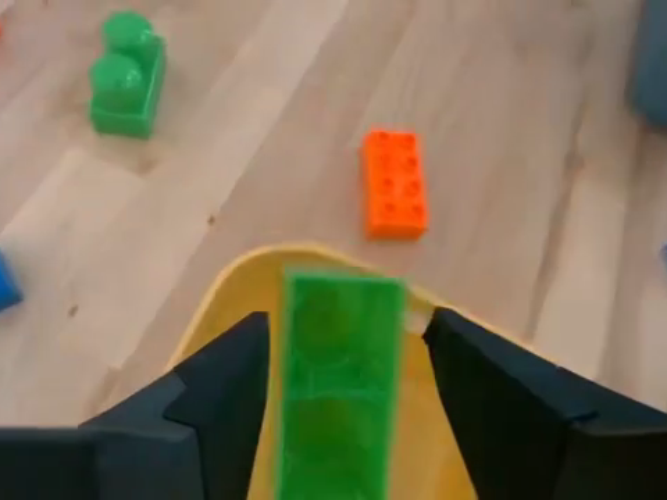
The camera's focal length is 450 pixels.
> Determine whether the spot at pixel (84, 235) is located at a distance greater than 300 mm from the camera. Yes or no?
no
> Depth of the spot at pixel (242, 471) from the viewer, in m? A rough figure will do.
0.08
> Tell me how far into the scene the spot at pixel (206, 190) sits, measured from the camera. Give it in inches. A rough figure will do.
10
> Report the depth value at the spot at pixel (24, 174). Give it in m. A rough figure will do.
0.23
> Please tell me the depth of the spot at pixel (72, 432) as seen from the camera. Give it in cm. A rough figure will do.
3
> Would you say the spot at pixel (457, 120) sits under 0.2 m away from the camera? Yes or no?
no
